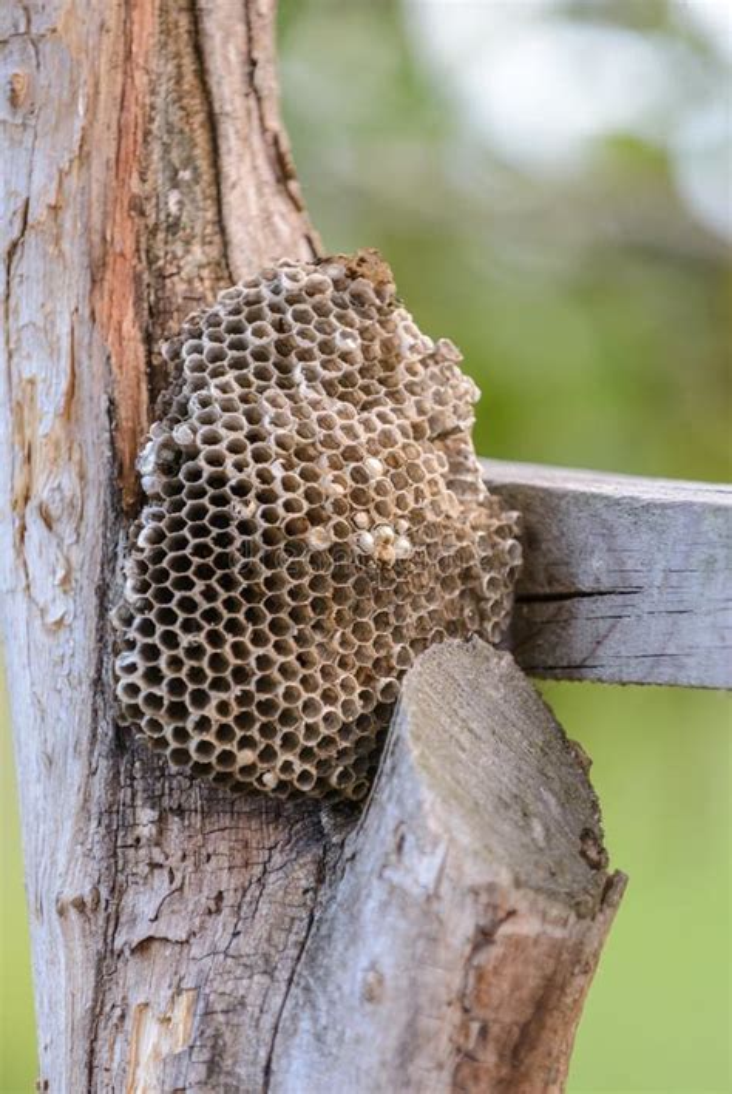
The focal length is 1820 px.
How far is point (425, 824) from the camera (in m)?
0.333
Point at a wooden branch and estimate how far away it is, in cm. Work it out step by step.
Location: (456, 900)
Opposite edges: (403, 1088), (521, 675)
Apparent size = √((521 − 403)² + (1088 − 675)²) = 430 px
True size ≈ 8.0 cm
Depth = focal length × true size / apparent size = 1820 × 8.0 / 430 = 33.9 cm
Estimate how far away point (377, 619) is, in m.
0.384
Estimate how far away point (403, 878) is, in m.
0.335
